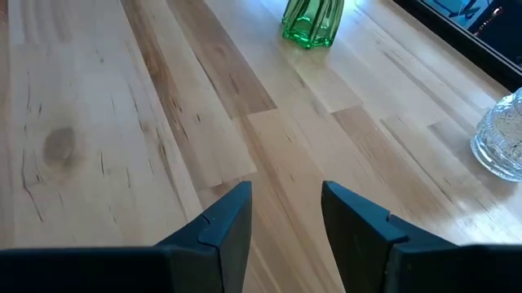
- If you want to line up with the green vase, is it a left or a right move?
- right
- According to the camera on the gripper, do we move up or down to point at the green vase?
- up
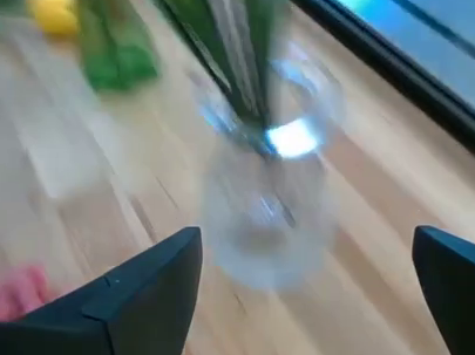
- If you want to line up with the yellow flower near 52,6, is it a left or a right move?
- left
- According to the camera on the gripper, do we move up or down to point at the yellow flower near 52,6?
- up
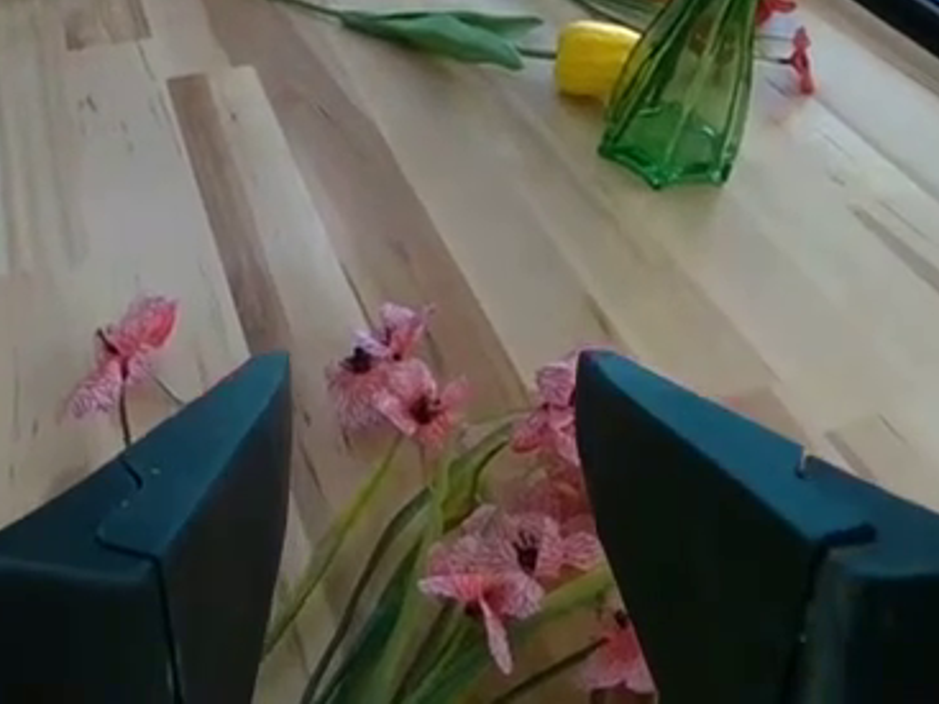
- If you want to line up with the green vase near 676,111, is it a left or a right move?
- right
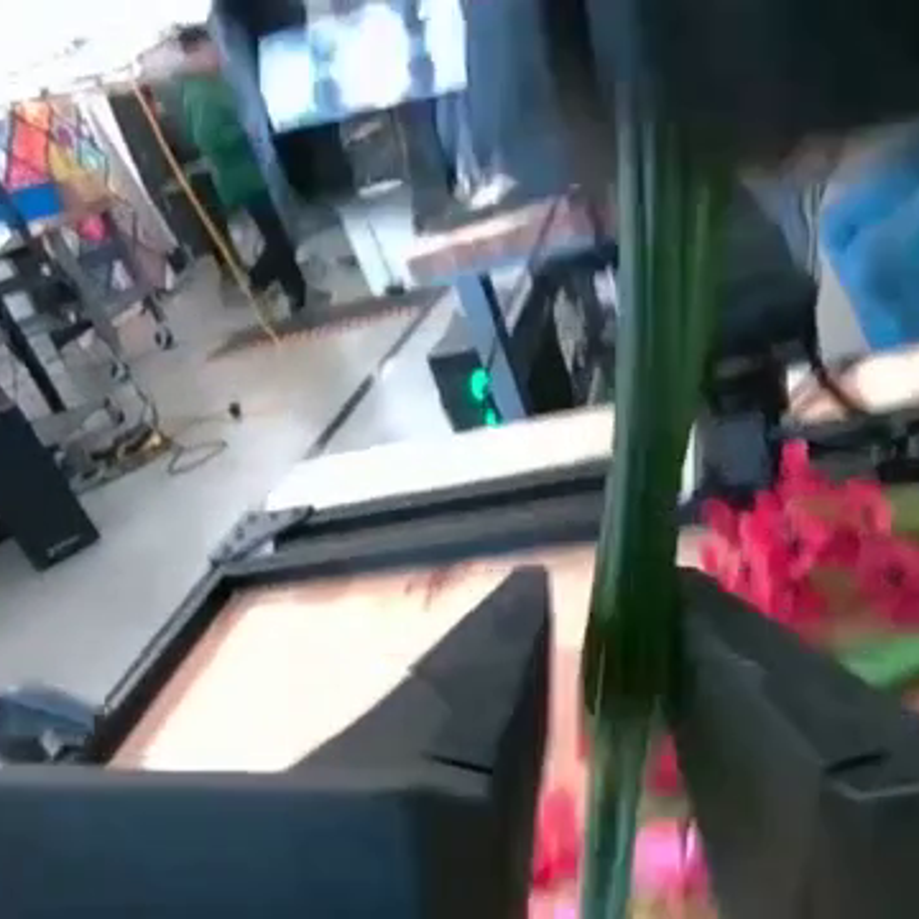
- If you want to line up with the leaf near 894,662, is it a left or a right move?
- right
